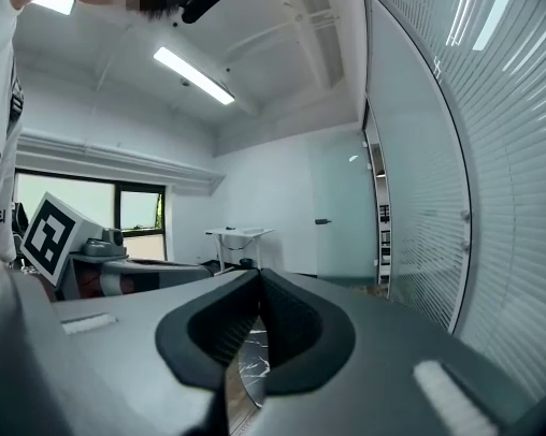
i need the depth for the spot at 316,75
(1) 3.71 metres
(2) 1.95 metres
(3) 7.07 metres
Answer:
2
Tell me the distance from the viewpoint to the spot at 160,198.
(1) 8.83 metres
(2) 1.60 metres
(3) 2.83 metres
(4) 5.00 metres
Answer:
3
What's the as-the-crow-flies distance from the spot at 387,154 to the spot at 389,144?
(1) 0.04 metres
(2) 0.07 metres
(3) 0.12 metres
Answer:
3
If I'm looking through this camera, how far away is the spot at 387,154?
(1) 2.11 metres
(2) 1.16 metres
Answer:
2
How far does the camera sit from the spot at 260,164?
(1) 2.95 metres
(2) 1.29 metres
(3) 1.95 metres
(4) 0.86 metres
Answer:
1
checking depth order, the spot at 335,275 or the spot at 389,144 nearer the camera?
(1) the spot at 389,144
(2) the spot at 335,275
Answer:
1
What's the range from the camera to the spot at 316,180?
(1) 1.17 metres
(2) 2.39 metres
Answer:
2
Q: distance between the spot at 335,275 and the spot at 316,180?
(1) 1.47 metres
(2) 2.80 metres
Answer:
1
